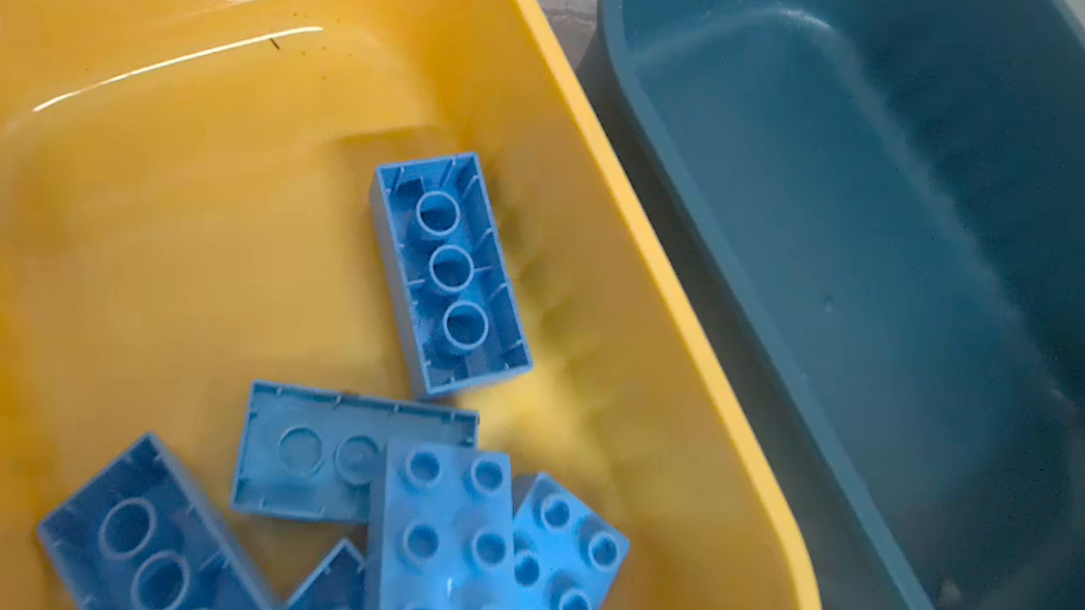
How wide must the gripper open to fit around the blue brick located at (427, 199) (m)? Roughly 0.033 m.
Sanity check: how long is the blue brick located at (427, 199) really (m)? It measures roughly 0.064 m.
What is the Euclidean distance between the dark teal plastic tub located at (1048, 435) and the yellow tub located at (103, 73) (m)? It comes to 0.344 m.
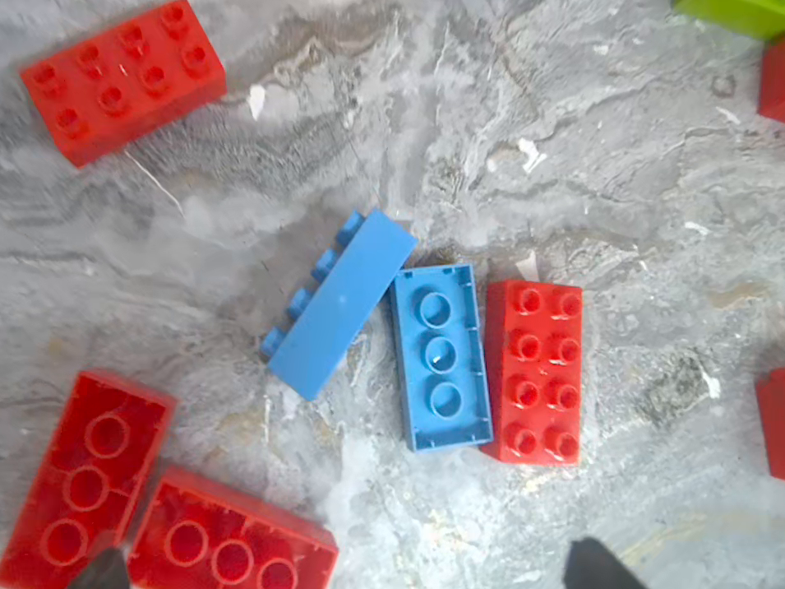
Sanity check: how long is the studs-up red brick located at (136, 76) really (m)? It measures roughly 0.062 m.
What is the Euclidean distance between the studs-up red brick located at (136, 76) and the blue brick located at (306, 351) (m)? It comes to 0.110 m.
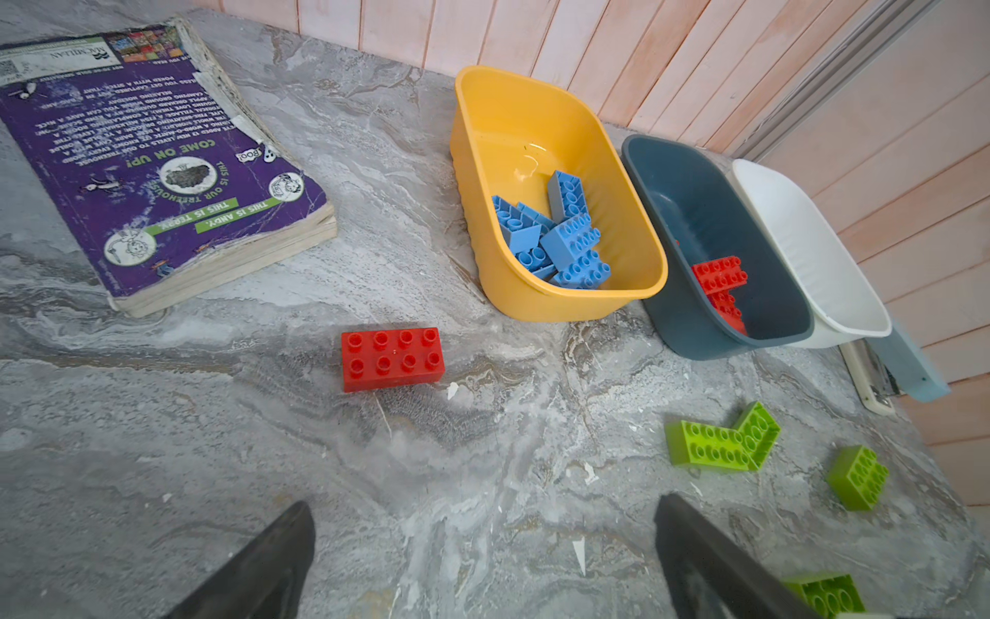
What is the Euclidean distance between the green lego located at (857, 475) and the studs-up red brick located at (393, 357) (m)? It comes to 0.444 m.
